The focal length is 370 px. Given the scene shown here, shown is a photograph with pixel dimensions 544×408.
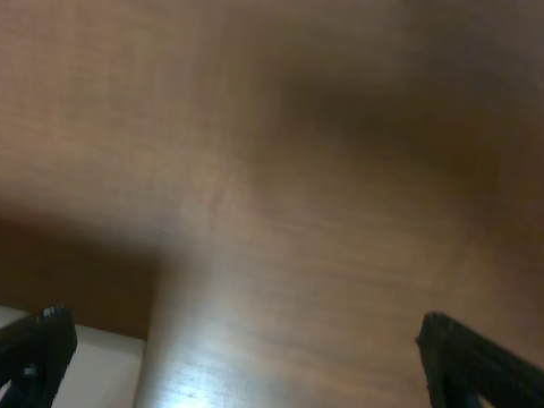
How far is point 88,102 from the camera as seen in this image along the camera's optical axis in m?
0.20

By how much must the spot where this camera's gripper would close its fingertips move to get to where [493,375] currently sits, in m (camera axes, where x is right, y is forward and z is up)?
(0.049, -0.023, 0.002)

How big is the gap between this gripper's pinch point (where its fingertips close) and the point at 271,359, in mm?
126

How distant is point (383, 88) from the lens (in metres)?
0.21

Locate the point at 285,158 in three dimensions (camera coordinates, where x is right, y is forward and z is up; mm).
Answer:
(7, 209, 26)

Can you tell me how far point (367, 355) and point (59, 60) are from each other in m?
0.24

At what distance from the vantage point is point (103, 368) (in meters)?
0.20

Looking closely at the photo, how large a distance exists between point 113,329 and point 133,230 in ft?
0.19

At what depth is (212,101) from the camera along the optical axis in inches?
8.14

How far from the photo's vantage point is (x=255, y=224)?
208 mm

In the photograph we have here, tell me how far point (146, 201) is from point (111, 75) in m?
0.07

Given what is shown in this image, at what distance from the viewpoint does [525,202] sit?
0.22m

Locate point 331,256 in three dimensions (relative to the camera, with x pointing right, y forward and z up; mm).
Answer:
(33, 210, -30)

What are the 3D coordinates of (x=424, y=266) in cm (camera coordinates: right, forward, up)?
(8.5, 21.3, -3.5)

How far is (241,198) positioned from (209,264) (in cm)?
4.2

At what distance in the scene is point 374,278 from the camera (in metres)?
0.21

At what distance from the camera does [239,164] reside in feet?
0.68

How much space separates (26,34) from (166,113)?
3.73 inches

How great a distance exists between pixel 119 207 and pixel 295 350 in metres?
0.13

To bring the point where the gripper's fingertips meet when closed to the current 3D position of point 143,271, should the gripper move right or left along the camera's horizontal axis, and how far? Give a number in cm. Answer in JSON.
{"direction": "left", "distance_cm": 6.6}

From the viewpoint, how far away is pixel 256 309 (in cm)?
20.8

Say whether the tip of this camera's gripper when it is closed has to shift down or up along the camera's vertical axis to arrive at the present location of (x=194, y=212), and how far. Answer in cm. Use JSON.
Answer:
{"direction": "up", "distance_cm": 3.0}
